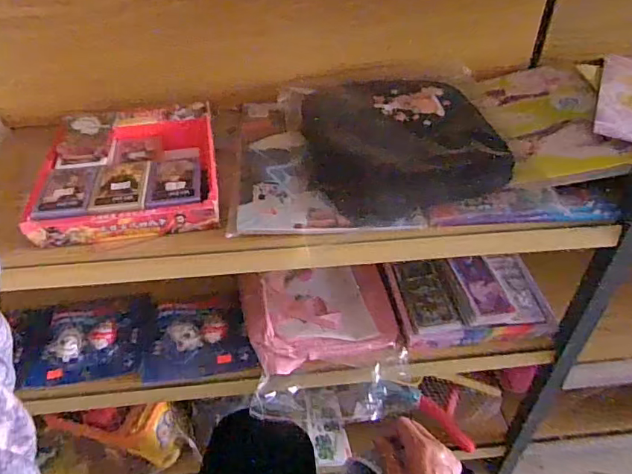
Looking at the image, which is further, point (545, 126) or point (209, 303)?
point (209, 303)

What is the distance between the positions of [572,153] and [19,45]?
2.411ft

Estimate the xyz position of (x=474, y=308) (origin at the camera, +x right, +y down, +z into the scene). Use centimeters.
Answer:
(22.7, 10.3, 73.2)

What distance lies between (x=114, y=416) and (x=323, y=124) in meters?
0.625

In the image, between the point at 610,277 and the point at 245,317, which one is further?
the point at 245,317

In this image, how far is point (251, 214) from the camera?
565 millimetres

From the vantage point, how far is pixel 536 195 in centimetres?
58.0

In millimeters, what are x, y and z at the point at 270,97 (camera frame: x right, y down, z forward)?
(-69, -208, 742)

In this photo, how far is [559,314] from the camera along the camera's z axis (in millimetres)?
735

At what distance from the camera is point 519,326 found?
747 millimetres

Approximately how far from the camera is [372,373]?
711 mm

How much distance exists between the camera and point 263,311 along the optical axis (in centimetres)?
73.4

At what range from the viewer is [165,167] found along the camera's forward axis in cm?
58.9

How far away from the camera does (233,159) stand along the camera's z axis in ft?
2.117

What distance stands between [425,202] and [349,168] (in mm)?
101

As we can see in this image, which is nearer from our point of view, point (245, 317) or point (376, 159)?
point (376, 159)

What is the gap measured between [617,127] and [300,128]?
1.207 feet

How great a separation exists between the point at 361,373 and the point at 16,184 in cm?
60.0

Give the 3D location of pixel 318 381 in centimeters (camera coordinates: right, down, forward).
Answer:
(0.3, 20.4, 71.0)

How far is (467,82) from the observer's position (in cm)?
71.6

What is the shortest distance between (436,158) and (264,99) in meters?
0.286
